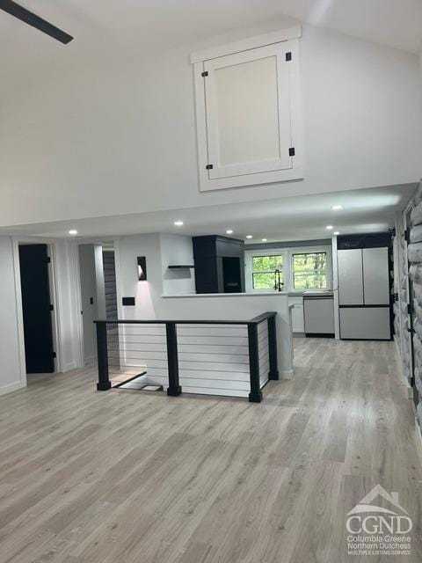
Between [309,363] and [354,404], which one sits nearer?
[354,404]

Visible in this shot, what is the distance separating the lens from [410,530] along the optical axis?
232 centimetres

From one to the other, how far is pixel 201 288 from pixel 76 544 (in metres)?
5.91

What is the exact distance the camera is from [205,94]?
3857mm

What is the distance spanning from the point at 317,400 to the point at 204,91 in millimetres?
3560

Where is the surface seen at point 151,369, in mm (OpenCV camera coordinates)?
(-978, 1442, 6566)

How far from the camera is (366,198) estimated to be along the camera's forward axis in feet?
13.0

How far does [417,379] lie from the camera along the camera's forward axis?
3627 millimetres

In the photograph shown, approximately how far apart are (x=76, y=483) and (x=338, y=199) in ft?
11.1

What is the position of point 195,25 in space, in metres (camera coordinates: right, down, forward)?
(-0.14, -2.31, 3.60)

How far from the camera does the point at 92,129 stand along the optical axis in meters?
4.39

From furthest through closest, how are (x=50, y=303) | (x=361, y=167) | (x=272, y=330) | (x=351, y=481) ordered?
(x=50, y=303)
(x=272, y=330)
(x=361, y=167)
(x=351, y=481)

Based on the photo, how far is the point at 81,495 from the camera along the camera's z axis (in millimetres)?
2844

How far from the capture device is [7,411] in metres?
4.82

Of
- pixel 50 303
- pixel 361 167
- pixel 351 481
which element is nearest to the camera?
pixel 351 481

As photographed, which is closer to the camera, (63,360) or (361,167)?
(361,167)

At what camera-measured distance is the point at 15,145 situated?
4754 millimetres

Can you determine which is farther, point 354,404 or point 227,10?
point 354,404

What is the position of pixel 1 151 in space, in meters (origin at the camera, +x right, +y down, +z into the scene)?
(-2.55, -1.58, 4.84)

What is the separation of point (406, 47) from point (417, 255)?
5.36 feet

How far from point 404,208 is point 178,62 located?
312cm

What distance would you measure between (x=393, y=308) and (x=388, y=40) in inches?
224

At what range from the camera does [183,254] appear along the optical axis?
25.2ft
